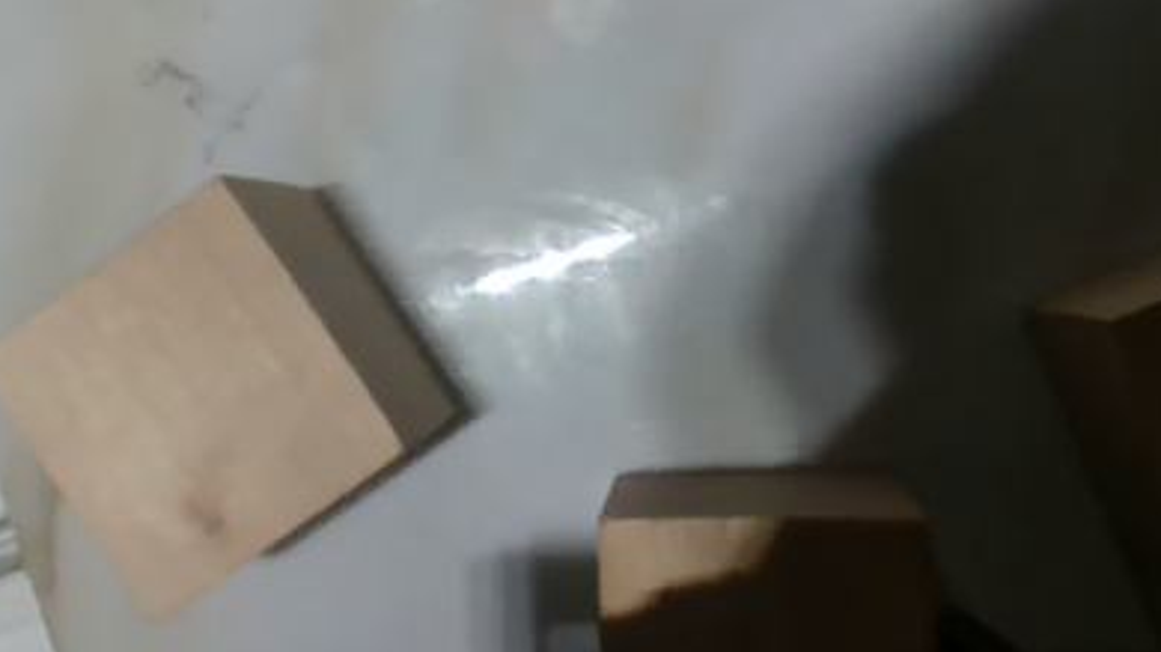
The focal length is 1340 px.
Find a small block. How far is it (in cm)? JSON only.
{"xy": [766, 590], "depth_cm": 18.4}
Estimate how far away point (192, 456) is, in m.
0.202
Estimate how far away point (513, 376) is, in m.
0.246
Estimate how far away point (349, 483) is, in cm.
20.0
